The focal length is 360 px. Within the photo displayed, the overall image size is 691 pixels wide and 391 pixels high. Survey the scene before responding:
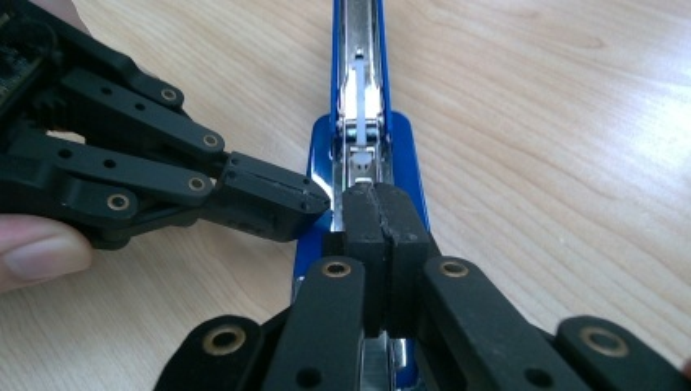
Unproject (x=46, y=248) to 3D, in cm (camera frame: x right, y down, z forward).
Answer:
(-7.6, 1.4, 9.0)

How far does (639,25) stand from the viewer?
0.212 meters

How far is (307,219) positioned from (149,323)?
3.19 inches

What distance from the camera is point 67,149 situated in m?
0.093

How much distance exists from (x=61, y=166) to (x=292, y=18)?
184mm

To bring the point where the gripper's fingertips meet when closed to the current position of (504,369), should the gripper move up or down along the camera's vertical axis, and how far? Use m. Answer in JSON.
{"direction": "down", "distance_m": 0.017}

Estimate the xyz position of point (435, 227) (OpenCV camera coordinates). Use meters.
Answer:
(0.040, 0.014, 0.157)

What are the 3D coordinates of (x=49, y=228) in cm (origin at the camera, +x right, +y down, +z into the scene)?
(-7.6, 0.9, 9.0)

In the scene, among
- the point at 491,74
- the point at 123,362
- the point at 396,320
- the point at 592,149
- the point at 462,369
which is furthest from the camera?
the point at 491,74

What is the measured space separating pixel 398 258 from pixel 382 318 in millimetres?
16

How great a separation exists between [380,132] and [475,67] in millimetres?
96

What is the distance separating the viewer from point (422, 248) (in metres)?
0.074

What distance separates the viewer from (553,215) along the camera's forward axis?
0.156m

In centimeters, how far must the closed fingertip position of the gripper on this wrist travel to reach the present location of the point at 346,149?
4.0

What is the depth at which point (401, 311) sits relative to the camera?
0.251 ft

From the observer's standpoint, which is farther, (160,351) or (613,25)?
(613,25)

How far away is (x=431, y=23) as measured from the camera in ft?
0.735

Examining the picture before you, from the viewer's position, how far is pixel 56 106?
104 millimetres

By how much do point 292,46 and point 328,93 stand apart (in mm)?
48

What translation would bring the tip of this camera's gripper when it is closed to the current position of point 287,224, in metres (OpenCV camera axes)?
(-0.029, 0.004, 0.016)

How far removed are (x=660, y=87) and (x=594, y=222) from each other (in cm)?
9.8

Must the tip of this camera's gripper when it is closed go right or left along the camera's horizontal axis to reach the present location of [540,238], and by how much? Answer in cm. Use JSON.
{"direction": "right", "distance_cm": 7.5}

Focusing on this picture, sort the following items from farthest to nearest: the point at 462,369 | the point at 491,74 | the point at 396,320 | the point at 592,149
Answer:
1. the point at 491,74
2. the point at 592,149
3. the point at 396,320
4. the point at 462,369

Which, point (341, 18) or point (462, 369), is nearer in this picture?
point (462, 369)

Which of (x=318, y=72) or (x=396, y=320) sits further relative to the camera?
(x=318, y=72)

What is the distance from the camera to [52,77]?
102 millimetres

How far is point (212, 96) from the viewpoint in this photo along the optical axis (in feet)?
0.666
